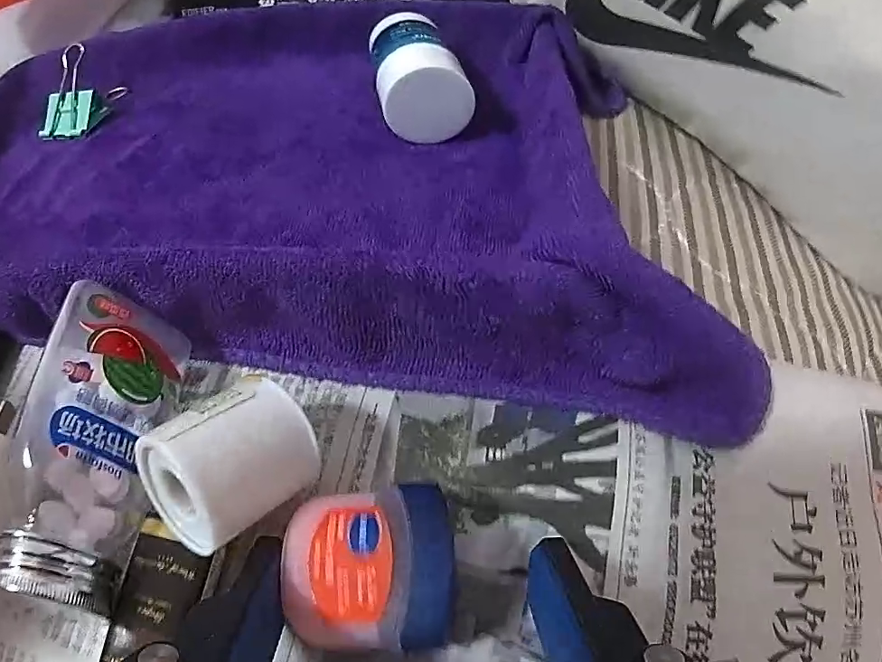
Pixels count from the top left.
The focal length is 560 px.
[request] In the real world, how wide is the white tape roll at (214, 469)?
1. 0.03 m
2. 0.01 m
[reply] 1.
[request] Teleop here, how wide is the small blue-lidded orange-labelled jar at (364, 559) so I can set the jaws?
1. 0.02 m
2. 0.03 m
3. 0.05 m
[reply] 2.
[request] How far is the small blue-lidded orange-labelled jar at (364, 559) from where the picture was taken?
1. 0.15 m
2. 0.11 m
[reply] 2.
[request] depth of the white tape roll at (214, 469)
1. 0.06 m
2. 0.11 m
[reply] 2.
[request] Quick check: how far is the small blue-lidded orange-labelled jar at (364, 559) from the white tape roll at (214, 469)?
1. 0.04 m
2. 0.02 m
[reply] 1.
